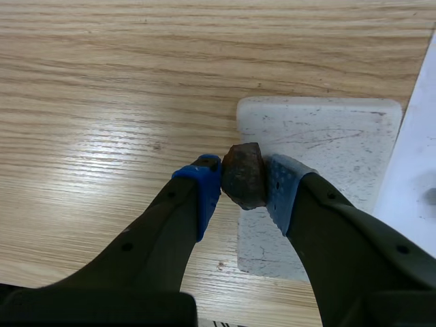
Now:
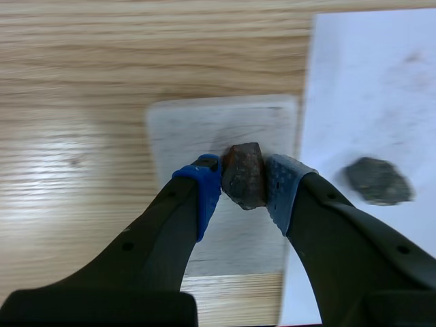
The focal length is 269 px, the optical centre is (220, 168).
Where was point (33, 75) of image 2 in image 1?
[136, 62]
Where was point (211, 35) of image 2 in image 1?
[318, 32]
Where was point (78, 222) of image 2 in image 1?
hidden
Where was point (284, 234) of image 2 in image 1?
on the gripper
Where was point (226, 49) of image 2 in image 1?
[331, 47]
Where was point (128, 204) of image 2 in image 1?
hidden
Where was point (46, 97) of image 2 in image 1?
[144, 84]
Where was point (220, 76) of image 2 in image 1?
[319, 75]
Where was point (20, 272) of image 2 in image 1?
[90, 243]
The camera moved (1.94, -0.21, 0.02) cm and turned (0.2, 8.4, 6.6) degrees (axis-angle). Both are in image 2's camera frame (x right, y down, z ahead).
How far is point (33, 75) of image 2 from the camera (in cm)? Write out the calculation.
Same point in image 1: (136, 62)
Lens distortion: small
With the camera's turn undone = (136, 62) rotated by (-0.2, -8.4, -6.6) degrees = (78, 70)
Shift in x = 78 - 33 = 45 px
Pixels from centre = 78 - 220 = -142 px
Depth = (focal length * move right - pixels from centre * move ahead) / shift = (269 * 1.94 - (-142) * 0.02) / 45 = (521.86 - (-2.84)) / 45 = 524.7 / 45 = 11.7 cm
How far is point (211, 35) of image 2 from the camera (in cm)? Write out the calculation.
Same point in image 1: (318, 32)
Lens distortion: small
With the camera's turn undone = (318, 32) rotated by (-0.2, -8.4, -6.6) degrees = (260, 30)
Shift in x = 260 - 211 = 49 px
Pixels from centre = 260 - 220 = 40 px
Depth = (focal length * move right - pixels from centre * move ahead) / shift = (269 * 1.94 - 40 * 0.02) / 49 = (521.86 - 0.8) / 49 = 521.06 / 49 = 10.6 cm
